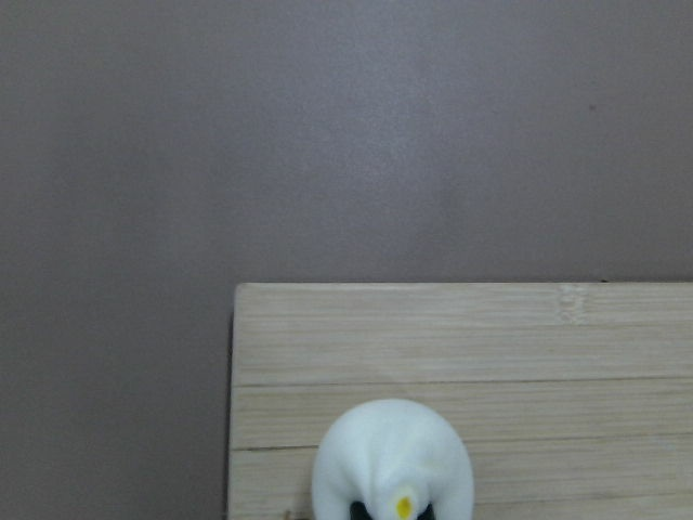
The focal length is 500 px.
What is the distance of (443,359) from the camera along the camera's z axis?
20.7 centimetres

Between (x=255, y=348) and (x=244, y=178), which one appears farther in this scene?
(x=244, y=178)

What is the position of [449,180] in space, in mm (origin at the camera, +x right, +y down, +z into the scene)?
(51, -39, 250)

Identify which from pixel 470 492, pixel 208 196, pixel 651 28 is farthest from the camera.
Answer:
pixel 651 28

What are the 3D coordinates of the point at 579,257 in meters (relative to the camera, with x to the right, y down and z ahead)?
(0.114, -0.001, 0.246)

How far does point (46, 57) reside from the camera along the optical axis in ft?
0.797

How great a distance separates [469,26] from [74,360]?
25.8cm

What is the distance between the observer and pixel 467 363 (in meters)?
0.207

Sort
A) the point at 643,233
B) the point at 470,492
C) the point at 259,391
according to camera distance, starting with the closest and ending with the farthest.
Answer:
the point at 470,492
the point at 259,391
the point at 643,233

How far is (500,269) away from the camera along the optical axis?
239 millimetres

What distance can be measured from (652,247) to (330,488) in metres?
0.200

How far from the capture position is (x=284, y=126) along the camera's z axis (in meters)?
0.247

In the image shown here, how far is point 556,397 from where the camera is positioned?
0.680ft

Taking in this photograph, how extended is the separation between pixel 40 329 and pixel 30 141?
8.9 cm

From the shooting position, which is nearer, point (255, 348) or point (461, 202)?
point (255, 348)

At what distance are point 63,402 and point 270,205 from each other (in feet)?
0.391

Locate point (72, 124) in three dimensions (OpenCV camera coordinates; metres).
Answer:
(-0.130, -0.063, 0.235)

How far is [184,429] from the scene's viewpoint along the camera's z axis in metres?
0.204

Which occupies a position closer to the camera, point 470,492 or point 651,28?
point 470,492

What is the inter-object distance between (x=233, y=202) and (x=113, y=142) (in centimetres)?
6.3

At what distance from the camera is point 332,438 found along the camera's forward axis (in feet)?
0.554

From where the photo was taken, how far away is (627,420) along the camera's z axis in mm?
208

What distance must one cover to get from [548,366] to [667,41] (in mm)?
216
